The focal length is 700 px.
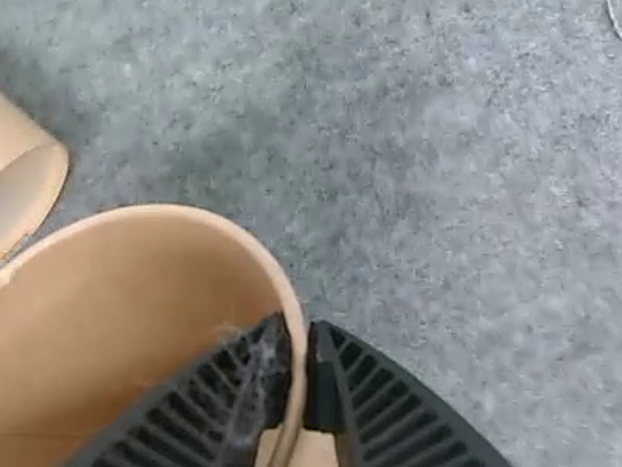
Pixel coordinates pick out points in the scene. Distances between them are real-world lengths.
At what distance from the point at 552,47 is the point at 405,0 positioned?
5.8 centimetres

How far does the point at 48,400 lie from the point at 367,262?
0.365ft

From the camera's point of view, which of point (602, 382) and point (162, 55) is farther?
point (162, 55)

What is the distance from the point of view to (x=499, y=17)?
263mm

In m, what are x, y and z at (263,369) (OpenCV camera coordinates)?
(-0.008, 0.023, 0.118)

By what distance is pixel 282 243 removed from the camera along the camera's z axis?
0.242 meters

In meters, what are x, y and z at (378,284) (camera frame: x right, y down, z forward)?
(0.023, 0.017, 0.237)

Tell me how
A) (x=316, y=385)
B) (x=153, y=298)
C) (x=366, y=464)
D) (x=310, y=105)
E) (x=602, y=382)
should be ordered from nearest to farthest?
(x=366, y=464) < (x=316, y=385) < (x=153, y=298) < (x=602, y=382) < (x=310, y=105)

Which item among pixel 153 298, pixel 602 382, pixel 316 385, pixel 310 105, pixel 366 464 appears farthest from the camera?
pixel 310 105

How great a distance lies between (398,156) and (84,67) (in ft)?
0.394

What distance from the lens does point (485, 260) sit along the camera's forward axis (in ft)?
0.782

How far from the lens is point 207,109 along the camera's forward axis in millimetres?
255

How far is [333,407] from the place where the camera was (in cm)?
11.6

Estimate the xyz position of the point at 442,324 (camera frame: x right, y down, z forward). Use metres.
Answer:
(0.044, 0.030, 0.233)

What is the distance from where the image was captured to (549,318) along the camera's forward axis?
232 millimetres

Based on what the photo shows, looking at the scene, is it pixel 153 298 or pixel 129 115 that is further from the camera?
pixel 129 115

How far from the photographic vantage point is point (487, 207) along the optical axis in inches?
9.58

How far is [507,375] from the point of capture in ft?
0.747

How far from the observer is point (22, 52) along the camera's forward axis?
0.266 metres

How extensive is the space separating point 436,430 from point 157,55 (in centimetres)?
20.3

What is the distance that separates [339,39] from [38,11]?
114 millimetres

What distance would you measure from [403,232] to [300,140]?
50 mm
